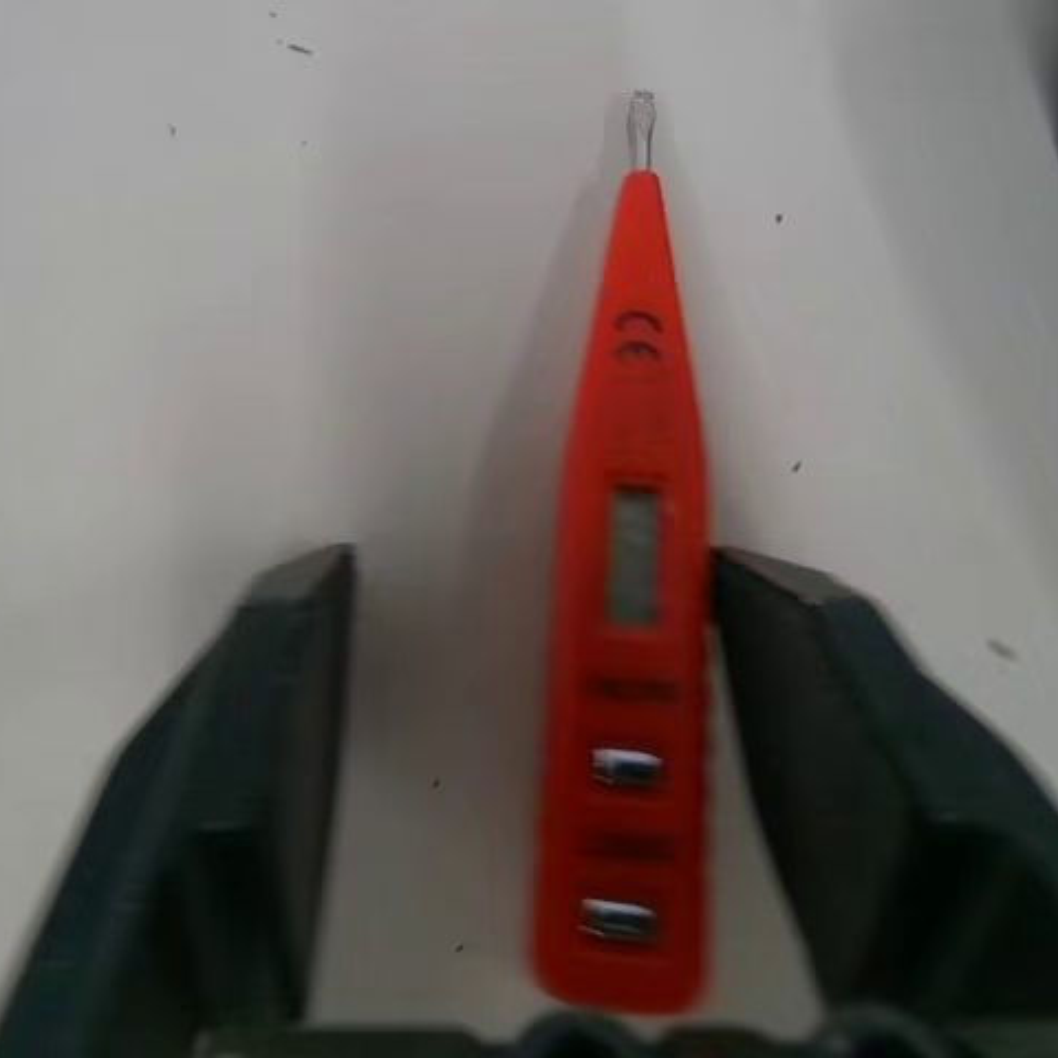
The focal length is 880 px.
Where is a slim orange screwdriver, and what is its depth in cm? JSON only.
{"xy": [635, 596], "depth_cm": 9.1}
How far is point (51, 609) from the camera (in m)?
0.104
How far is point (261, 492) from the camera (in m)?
0.107
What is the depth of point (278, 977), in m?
0.069
